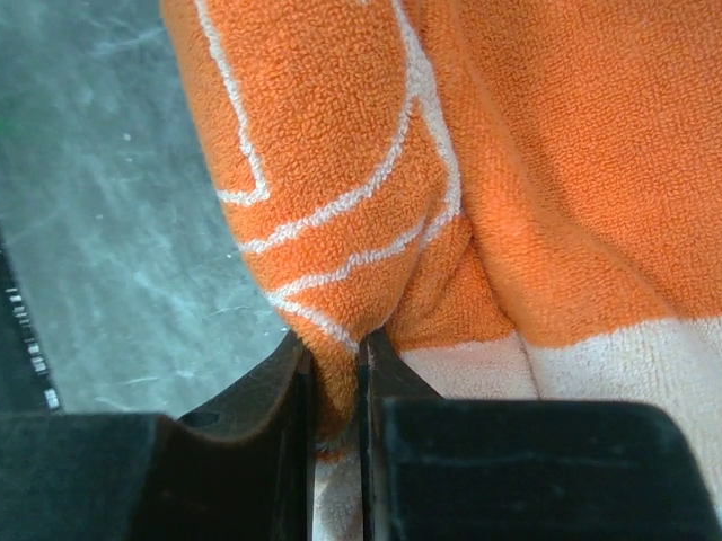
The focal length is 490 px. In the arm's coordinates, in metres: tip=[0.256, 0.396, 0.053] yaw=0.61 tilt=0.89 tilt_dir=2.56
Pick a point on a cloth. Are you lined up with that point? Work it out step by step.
Cloth: pixel (522, 179)
Spot straight below the gripper: (384, 314)
Gap right in the picture ≈ 0.050 m
Gap up in the picture ≈ 0.045 m
Picture right, in the arm's axes = (cos(yaw), sin(yaw)) = (cos(0.61), sin(0.61)) = (0.820, 0.573)
Picture up, in the arm's axes = (-sin(yaw), cos(yaw)) = (-0.573, 0.820)
Move = gap right * picture right + gap up * picture up = 0.050 * (0.820, 0.573) + 0.045 * (-0.573, 0.820) = (0.015, 0.066) m
New position = tip + move = (0.256, 0.396) + (0.015, 0.066) = (0.271, 0.462) m
Distance to move = sqrt(0.015^2 + 0.066^2) = 0.068 m
Lined up (within 0.02 m)? 0.068 >= 0.02, so no
